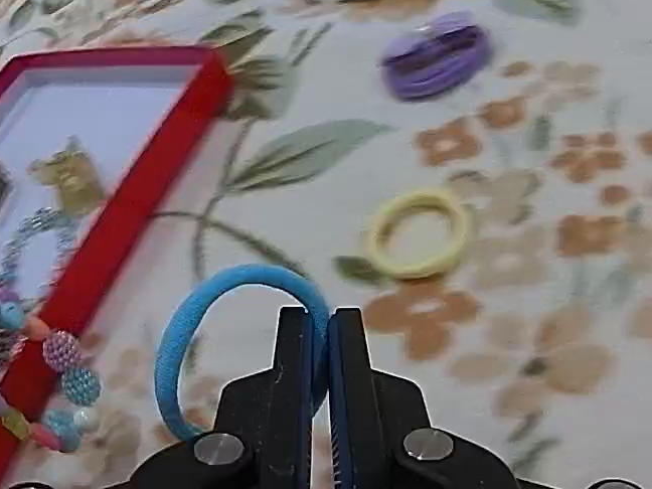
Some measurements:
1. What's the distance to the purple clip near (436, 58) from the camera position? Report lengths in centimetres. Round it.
Looking through the camera, the purple clip near (436, 58) is about 27 cm away.
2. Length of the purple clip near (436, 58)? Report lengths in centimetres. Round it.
The estimated length of the purple clip near (436, 58) is 5 cm.
